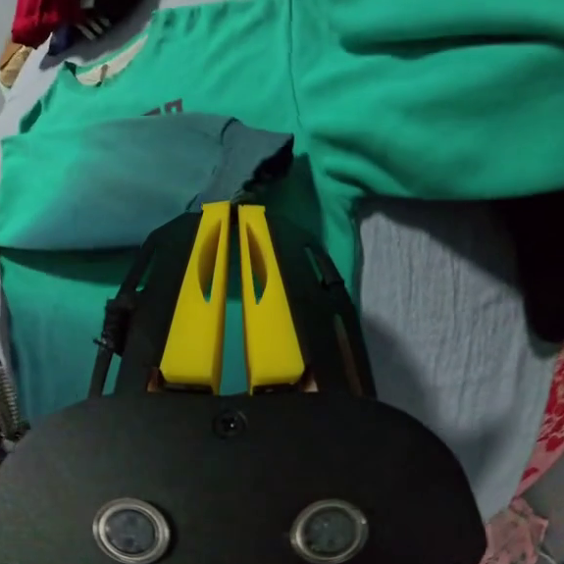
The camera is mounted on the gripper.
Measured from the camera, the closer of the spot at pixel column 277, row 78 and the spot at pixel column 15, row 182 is the spot at pixel column 277, row 78.
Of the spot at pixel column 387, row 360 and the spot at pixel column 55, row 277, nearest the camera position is the spot at pixel column 387, row 360.
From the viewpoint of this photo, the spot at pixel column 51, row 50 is 11.3 inches away.
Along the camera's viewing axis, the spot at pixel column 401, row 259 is 8.7 inches out.
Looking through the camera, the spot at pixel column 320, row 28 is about 7.3 inches away.
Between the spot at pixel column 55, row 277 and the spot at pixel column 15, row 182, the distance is 8.7 inches.
